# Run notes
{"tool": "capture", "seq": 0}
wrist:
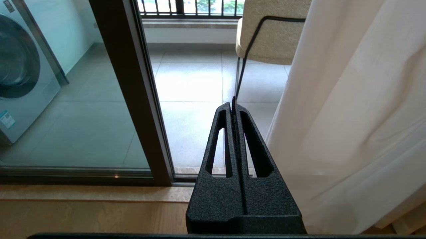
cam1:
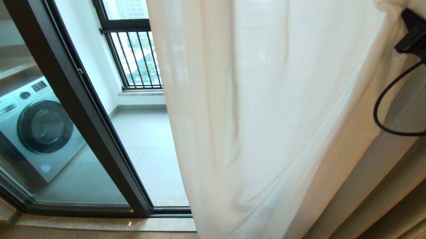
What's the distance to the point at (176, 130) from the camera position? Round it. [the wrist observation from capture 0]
5 feet
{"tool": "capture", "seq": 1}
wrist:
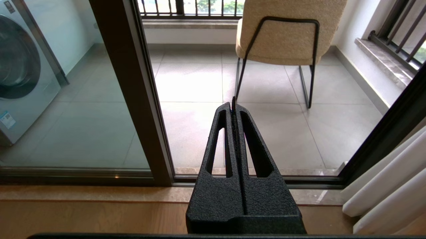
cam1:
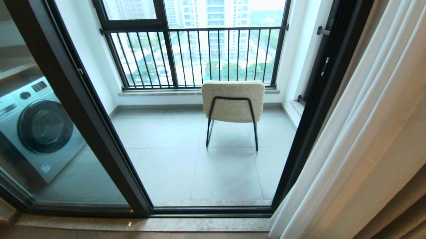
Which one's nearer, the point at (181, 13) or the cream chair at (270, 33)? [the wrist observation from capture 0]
the cream chair at (270, 33)
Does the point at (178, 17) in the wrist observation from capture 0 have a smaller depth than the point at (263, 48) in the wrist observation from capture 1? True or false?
false
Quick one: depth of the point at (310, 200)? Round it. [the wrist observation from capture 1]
4 feet
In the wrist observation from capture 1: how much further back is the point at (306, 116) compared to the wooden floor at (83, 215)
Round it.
2 feet
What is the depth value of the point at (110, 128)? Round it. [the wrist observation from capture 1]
3 feet
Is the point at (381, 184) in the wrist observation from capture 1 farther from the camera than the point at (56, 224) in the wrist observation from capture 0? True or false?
false
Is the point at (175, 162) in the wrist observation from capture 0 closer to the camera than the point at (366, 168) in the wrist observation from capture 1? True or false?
false
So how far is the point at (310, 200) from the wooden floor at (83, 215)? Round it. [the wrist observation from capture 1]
4 feet
